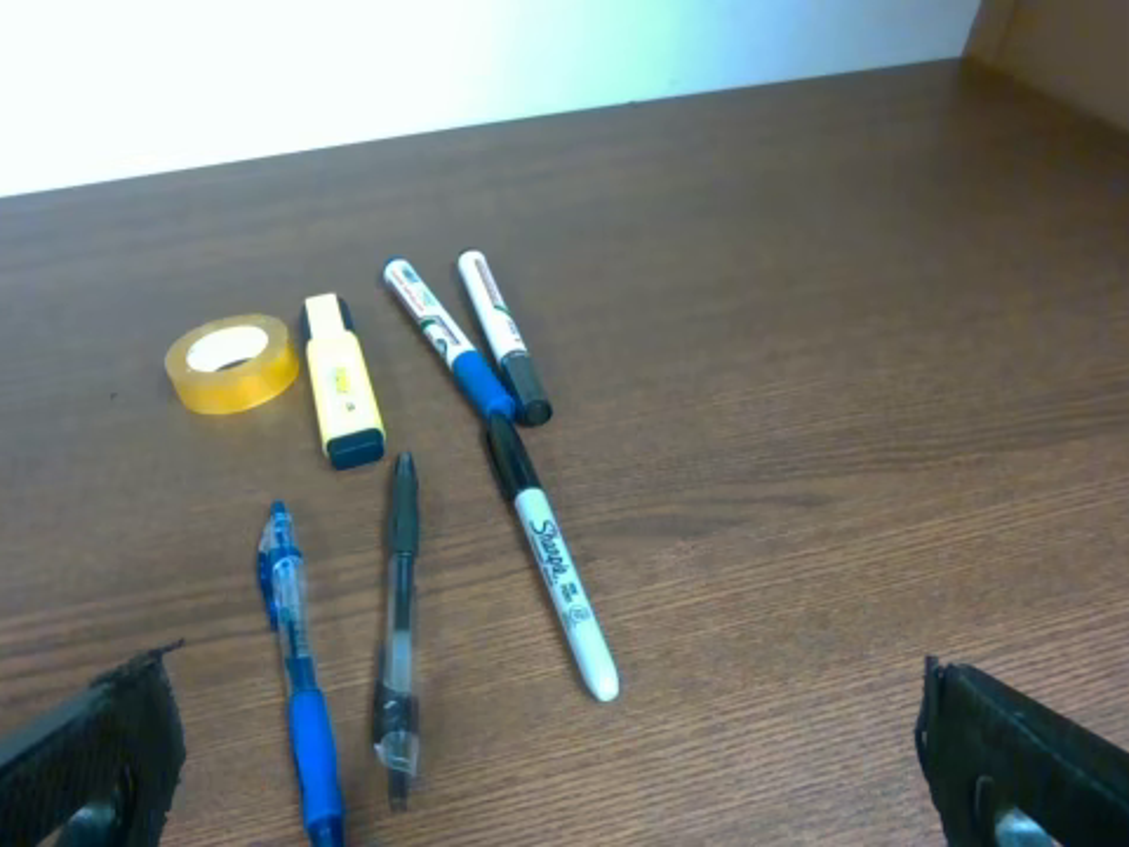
Assess: is the yellow tape roll at column 229, row 363 too wide for a finger spread of 100 millimeters? Answer yes or no. Answer: No
If the robot picked up the blue marker at column 481, row 387, would it need to carry it left or right to reach the blue pen at column 283, row 568? Answer: Left
Keeping the yellow tape roll at column 229, row 363 where it is, which way must the blue marker at column 481, row 387 be moved to reach it, right or left? Answer: Left
Direction in the image for moving the blue marker at column 481, row 387 to the blue pen at column 283, row 568? Answer up or down. Answer: Down
which way does the blue pen at column 283, row 568 move in the image to get to the yellow tape roll at column 229, row 363, up or down? Answer: Up
how far and which way, in camera directions (left/right, up/down, forward/back), is the yellow highlighter at column 351, row 424 from the blue pen at column 283, row 568? Answer: Right: 12 millimeters; up: 52 millimeters; forward: 46 millimeters
